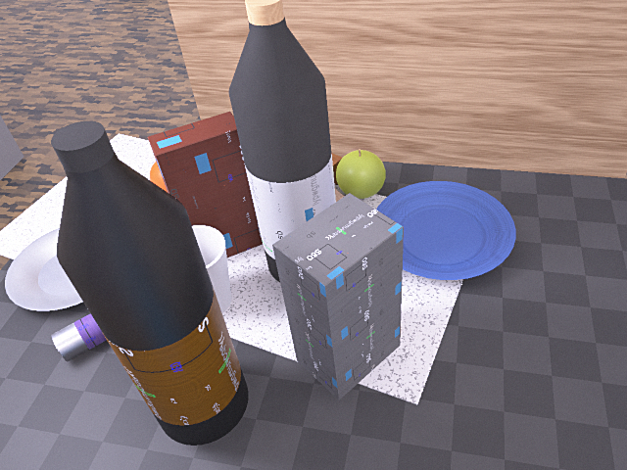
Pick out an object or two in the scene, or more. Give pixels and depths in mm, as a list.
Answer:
- battery (77, 338): 577 mm
- bottle (147, 288): 361 mm
- plate (450, 229): 669 mm

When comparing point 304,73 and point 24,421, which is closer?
point 304,73

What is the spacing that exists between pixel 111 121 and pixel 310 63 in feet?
6.395

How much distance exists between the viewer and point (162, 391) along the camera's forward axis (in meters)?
0.442

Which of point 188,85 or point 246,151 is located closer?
point 246,151

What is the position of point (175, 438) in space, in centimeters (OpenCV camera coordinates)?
(-12.6, 18.6, 50.8)

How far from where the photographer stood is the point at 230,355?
1.568 feet

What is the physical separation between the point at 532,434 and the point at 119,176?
0.408m

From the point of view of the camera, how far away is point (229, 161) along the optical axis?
58.9 cm

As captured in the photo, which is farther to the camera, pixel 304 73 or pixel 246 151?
pixel 246 151

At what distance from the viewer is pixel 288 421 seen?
20.39 inches

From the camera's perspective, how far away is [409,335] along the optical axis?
57.1 centimetres

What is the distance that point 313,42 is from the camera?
1033 millimetres

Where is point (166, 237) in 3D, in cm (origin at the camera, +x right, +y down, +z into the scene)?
(-9.5, 0.2, 35.9)

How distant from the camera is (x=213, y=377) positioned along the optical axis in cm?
45.7

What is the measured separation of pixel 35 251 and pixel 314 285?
1.459ft

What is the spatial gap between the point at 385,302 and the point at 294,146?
16.2 cm

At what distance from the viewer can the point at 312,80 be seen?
47.7cm
